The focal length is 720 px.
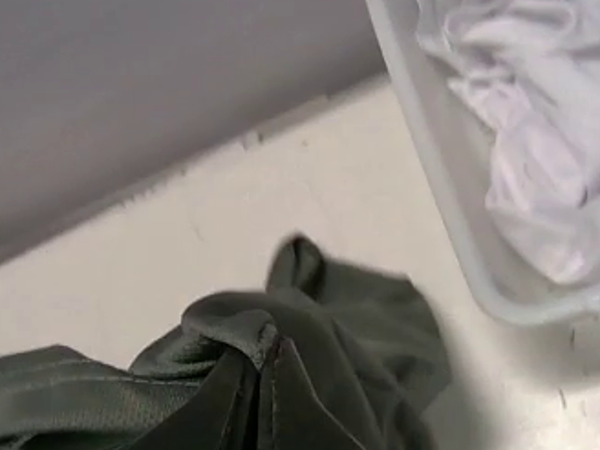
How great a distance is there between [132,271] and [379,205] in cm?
25.9

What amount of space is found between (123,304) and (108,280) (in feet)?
0.120

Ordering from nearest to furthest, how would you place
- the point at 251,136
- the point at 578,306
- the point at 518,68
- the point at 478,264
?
the point at 578,306, the point at 478,264, the point at 518,68, the point at 251,136

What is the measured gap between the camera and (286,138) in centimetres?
71.3

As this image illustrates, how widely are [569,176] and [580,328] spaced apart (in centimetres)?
11.0

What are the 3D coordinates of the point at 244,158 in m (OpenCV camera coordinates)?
(-0.056, -0.066, 0.724)

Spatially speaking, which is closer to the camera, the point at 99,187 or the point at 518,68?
the point at 518,68

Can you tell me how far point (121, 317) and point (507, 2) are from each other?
1.469 ft

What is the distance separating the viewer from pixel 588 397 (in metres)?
0.493

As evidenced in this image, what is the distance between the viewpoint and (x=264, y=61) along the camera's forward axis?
68.1 centimetres

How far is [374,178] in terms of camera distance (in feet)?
2.127

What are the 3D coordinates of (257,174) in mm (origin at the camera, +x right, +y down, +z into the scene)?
(-42, -48, 705)

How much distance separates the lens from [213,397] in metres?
0.106

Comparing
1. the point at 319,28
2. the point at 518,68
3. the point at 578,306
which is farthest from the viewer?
the point at 319,28

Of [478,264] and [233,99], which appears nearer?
[478,264]

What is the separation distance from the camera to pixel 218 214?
70.4 cm

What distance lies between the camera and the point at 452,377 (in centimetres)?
53.8

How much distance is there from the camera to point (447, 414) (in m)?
0.527

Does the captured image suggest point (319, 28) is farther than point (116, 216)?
No

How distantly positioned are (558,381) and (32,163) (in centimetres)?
53.5

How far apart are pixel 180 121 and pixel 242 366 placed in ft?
2.033

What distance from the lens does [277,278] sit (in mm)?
605

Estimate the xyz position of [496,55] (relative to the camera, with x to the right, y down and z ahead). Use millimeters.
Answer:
(161, -138, 598)
